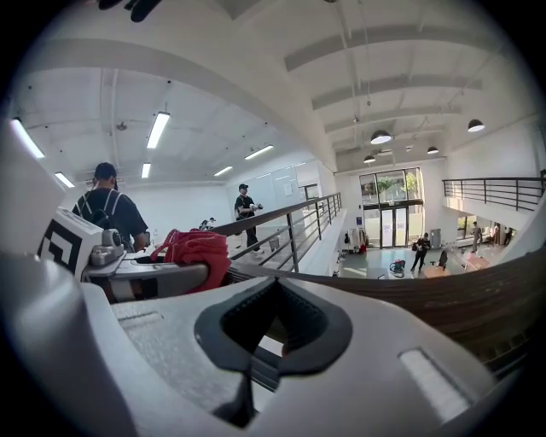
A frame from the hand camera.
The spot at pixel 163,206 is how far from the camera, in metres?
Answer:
4.42 m
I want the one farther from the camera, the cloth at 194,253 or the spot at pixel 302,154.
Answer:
the spot at pixel 302,154
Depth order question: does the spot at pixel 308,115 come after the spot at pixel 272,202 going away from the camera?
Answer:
no
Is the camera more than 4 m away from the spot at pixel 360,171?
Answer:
yes
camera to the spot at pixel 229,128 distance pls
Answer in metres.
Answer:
3.48 m
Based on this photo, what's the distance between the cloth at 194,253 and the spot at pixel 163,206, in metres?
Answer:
6.40 m
